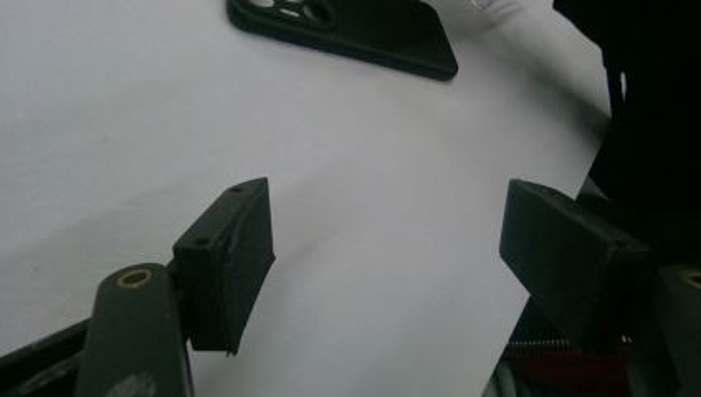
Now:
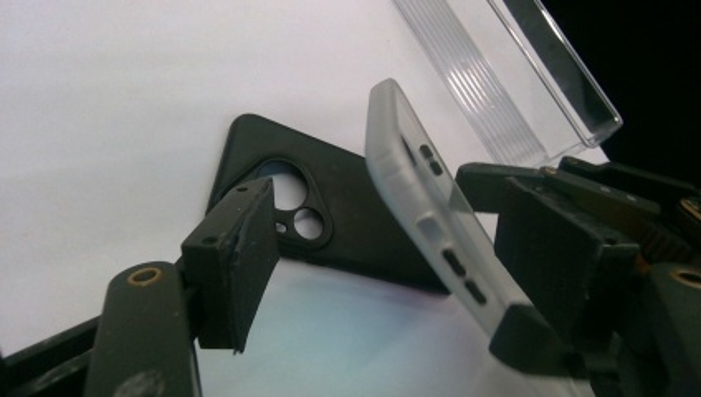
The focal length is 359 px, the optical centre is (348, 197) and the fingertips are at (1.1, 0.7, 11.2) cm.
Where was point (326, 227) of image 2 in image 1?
[331, 17]
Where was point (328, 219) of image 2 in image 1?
[333, 11]
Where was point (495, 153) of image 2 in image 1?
out of view
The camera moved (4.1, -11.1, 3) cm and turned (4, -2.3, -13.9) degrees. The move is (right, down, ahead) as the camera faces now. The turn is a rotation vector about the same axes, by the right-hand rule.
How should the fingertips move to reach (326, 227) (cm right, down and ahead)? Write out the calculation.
In image 1: (331, 17)
Lens distortion: small
Without the rotation = (331, 17) rotated by (-4, 2.3, 13.9) degrees = (385, 50)
Shift in y = 50 - 227 = -177 px
Pixels from centre = 50 - 197 = -147 px
Depth = (focal length * move down - pixels from centre * move ahead) / shift = (359 * (-11.1) - (-147) * 3) / (-177) = (-3984.9 - (-441)) / (-177) = -3543.9 / (-177) = 20.0 cm
Right of the camera = (x - centre x) * depth / focal length = (326 - 348) * 20.0 / 359 = -1.2 cm
Down from the camera = (y - centre y) * depth / focal length = (227 - 197) * 20.0 / 359 = 1.7 cm
Offset = (right, down, depth) - fingertips = (-1.2, 1.7, 20.0) - (1.1, 0.7, 11.2) = (-2.3, 1.0, 8.8) cm
If I closed now, would that point be between the fingertips? no
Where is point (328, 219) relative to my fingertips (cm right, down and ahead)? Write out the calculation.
In image 1: (333, 11)
Lens distortion: small
Without the rotation = (333, 11) rotated by (-4, 2.3, 13.9) degrees = (388, 45)
Shift in y = 45 - 219 = -174 px
Pixels from centre = 45 - 197 = -152 px
Depth = (focal length * move down - pixels from centre * move ahead) / shift = (359 * (-11.1) - (-152) * 3) / (-174) = (-3984.9 - (-456)) / (-174) = -3528.9 / (-174) = 20.3 cm
Right of the camera = (x - centre x) * depth / focal length = (328 - 348) * 20.3 / 359 = -1.1 cm
Down from the camera = (y - centre y) * depth / focal length = (219 - 197) * 20.3 / 359 = 1.2 cm
Offset = (right, down, depth) - fingertips = (-1.1, 1.2, 20.3) - (1.1, 0.7, 11.2) = (-2.2, 0.5, 9.1) cm
If I closed now, would that point be between the fingertips? no
